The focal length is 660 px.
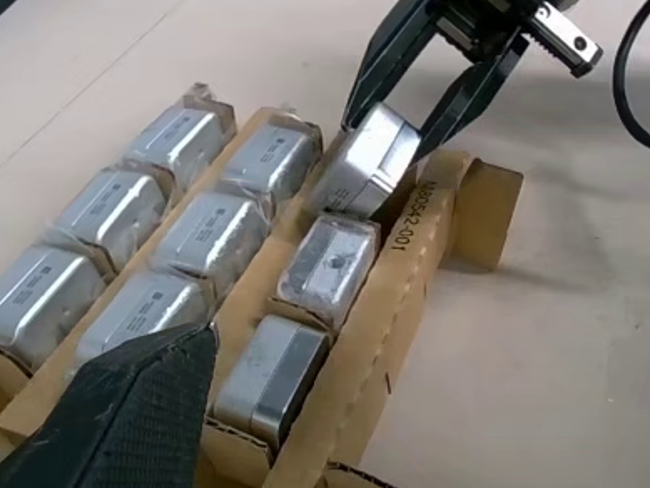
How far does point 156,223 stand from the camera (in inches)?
10.47

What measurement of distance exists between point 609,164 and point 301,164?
167mm

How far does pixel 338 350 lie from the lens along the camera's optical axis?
8.52 inches

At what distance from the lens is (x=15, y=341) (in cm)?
21.7

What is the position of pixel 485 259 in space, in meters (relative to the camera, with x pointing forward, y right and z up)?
(0.280, 0.070, -0.007)

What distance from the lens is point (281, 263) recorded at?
0.248 m

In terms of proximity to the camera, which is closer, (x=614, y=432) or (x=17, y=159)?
(x=614, y=432)

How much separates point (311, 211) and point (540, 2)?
0.380 ft

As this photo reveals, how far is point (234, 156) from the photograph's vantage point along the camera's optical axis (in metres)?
0.274

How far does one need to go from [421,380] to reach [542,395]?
0.150 feet

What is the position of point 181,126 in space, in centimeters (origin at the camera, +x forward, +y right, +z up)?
(29.3, -6.1, 5.1)

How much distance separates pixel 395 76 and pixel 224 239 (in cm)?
9.1

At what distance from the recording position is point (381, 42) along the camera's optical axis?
9.94 inches

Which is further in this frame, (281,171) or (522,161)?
(522,161)

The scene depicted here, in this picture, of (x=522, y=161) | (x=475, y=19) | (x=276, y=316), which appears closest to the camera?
(x=276, y=316)

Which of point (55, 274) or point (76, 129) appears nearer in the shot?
point (55, 274)

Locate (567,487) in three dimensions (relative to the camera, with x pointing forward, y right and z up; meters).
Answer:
(0.210, 0.082, -0.083)

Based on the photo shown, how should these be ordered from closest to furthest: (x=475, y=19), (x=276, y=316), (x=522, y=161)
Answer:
(x=276, y=316) → (x=475, y=19) → (x=522, y=161)

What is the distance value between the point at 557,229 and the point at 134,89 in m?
0.260

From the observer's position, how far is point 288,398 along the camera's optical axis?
195mm

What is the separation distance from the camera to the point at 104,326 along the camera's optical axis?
0.705 feet

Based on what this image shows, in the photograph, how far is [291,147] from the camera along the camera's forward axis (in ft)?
0.899
